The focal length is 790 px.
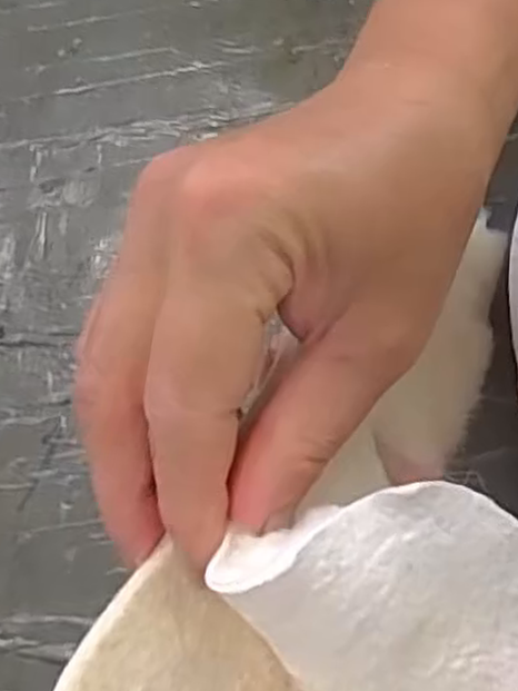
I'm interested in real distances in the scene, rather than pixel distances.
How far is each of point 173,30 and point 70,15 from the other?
0.054m

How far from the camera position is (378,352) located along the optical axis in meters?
0.178

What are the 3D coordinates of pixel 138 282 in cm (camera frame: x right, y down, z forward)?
(-2.6, -1.4, 17.3)

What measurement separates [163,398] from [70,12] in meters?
0.299

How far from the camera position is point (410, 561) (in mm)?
165

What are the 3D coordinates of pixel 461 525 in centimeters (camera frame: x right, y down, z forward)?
(4.1, 3.5, 16.6)

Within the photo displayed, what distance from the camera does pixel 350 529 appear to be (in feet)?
0.539

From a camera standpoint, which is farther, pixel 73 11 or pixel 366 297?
pixel 73 11

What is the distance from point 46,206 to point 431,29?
0.245m

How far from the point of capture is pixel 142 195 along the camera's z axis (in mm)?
174

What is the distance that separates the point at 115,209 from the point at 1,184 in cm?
5.8

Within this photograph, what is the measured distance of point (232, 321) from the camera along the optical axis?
0.159m

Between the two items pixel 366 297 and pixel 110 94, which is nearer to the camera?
pixel 366 297

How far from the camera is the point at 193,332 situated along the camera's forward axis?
16.0 centimetres

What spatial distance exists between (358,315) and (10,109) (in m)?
0.287

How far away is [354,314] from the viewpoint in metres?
0.175

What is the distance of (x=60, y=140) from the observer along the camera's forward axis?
392mm

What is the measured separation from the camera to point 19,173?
1.291 feet

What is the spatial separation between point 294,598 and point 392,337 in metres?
0.056

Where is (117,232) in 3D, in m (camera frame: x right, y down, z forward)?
(-0.069, -0.057, 0.390)
